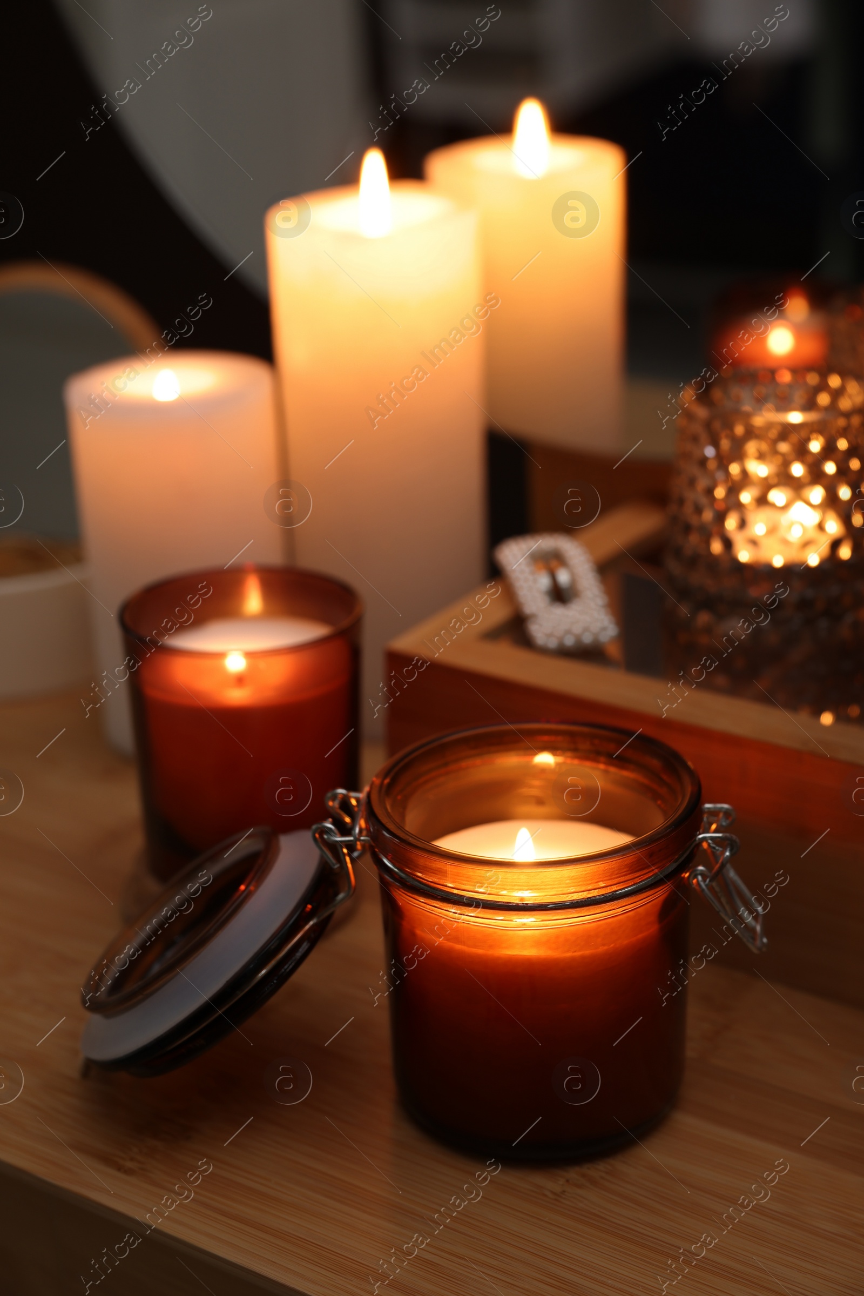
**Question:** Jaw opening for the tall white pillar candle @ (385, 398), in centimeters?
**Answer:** Around 7 cm across.

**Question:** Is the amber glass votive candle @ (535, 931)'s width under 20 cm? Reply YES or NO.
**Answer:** YES

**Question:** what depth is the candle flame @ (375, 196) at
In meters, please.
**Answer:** I'd estimate 0.70 m.

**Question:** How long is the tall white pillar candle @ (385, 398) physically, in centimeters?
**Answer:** around 19 cm

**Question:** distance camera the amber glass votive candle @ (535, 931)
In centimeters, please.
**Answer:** 52 cm or so.

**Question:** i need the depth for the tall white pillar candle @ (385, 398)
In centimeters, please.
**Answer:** It's roughly 70 cm from the lens.

